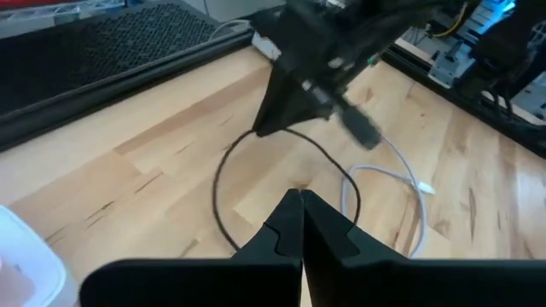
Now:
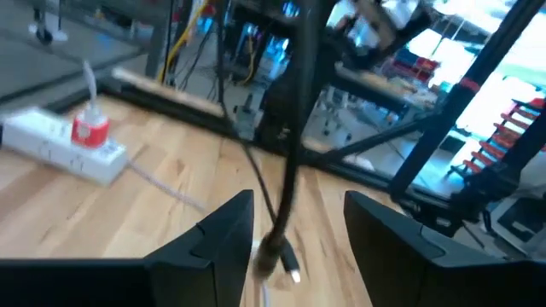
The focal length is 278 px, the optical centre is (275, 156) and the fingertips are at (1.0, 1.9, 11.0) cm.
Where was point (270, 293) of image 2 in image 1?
[428, 231]
